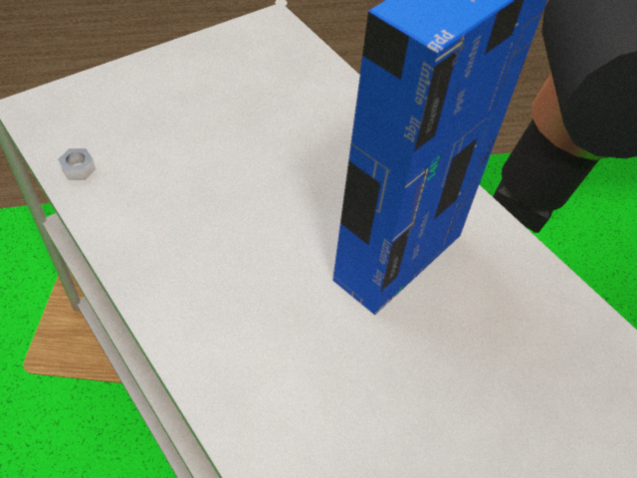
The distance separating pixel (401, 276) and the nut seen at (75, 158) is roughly 23 cm.
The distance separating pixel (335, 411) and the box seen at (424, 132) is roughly 16 cm.
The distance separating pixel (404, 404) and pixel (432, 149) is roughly 14 cm.
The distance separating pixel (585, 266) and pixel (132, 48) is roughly 192 cm.
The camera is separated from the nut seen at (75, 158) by 45 cm.
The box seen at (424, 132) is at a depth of 28 cm.
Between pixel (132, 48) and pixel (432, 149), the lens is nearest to pixel (432, 149).
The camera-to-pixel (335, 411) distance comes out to 36 cm.
